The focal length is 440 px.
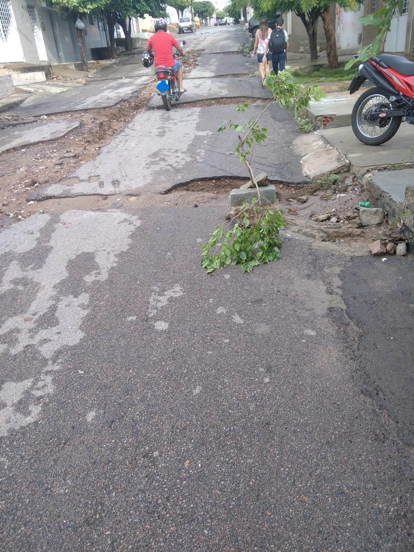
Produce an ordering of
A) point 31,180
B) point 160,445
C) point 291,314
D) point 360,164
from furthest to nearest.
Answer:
point 31,180, point 360,164, point 291,314, point 160,445

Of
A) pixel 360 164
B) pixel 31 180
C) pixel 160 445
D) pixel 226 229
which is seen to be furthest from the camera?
pixel 31 180

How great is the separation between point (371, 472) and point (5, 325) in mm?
2726

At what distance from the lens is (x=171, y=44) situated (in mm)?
10484

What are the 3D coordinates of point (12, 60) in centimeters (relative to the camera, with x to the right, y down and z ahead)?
(-852, -945, 1919)

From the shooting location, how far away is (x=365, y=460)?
81.4 inches

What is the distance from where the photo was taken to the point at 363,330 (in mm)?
2936

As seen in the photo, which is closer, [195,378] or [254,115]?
[195,378]

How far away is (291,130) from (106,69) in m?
18.6

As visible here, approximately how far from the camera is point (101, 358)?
114 inches

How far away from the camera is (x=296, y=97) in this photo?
4.18 m

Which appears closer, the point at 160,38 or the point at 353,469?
the point at 353,469

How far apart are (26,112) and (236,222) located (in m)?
9.76

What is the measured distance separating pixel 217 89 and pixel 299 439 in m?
11.7

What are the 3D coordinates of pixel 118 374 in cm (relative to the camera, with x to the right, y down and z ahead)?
(-55, 62, 274)

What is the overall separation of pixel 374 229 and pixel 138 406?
302 centimetres

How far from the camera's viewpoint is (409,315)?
3043 millimetres

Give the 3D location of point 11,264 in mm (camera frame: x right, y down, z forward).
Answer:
(-1920, -113, 4289)

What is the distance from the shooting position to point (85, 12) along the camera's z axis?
20.4 meters

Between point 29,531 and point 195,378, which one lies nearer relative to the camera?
point 29,531

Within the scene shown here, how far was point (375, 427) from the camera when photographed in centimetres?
222

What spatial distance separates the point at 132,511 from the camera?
193cm

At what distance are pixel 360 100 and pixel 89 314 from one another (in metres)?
4.90
